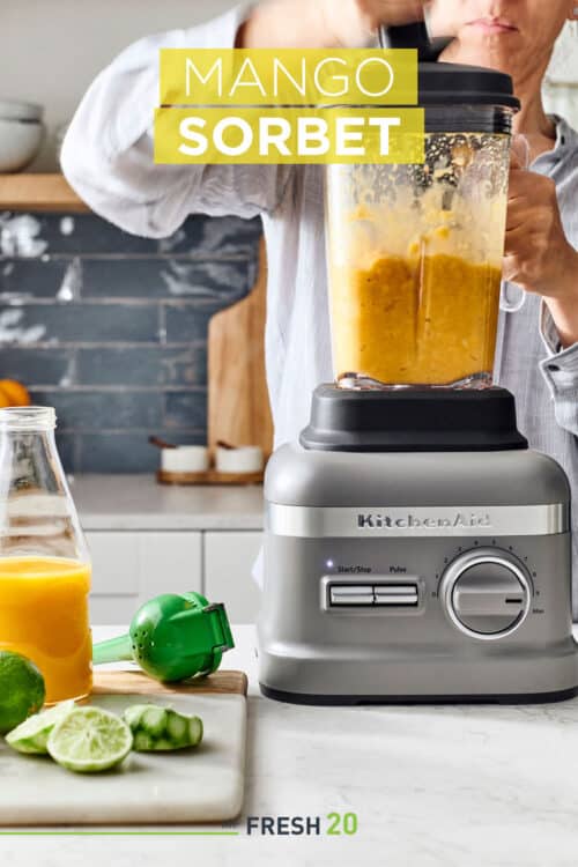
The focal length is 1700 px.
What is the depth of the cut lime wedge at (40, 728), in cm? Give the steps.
Opposite edges: (14, 749), (75, 702)
Physical size ~ 4.7 cm
Apparent size = sqrt((75 - 14)**2 + (749 - 702)**2) = 77 px
Depth = focal length * physical size / apparent size = 1700 * 4.7 / 77 = 103.8 cm
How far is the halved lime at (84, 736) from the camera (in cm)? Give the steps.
Opposite edges: (47, 740), (133, 739)
Physical size ~ 5.1 cm
Apparent size = sqrt((133 - 47)**2 + (740 - 739)**2) = 86 px
Depth = focal length * physical size / apparent size = 1700 * 5.1 / 86 = 100.8 cm
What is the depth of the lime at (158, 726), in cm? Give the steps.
Opposite edges: (125, 722), (202, 722)
Physical size ~ 4.7 cm
Apparent size = 202 - 125 = 77 px
Depth = focal length * physical size / apparent size = 1700 * 4.7 / 77 = 103.8 cm
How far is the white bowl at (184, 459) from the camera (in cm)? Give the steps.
Opposite edges: (160, 459), (209, 459)
Physical size ~ 8.8 cm
Apparent size = 209 - 160 = 49 px
Depth = focal length * physical size / apparent size = 1700 * 8.8 / 49 = 305.3 cm
